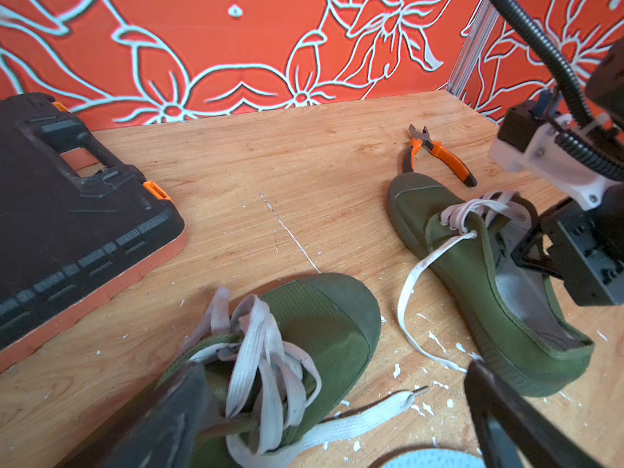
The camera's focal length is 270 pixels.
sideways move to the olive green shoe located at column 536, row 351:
Right by 0.16 metres.
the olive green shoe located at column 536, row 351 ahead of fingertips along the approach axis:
0.08 metres.
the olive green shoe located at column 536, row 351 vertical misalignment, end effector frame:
Down by 0.10 metres.
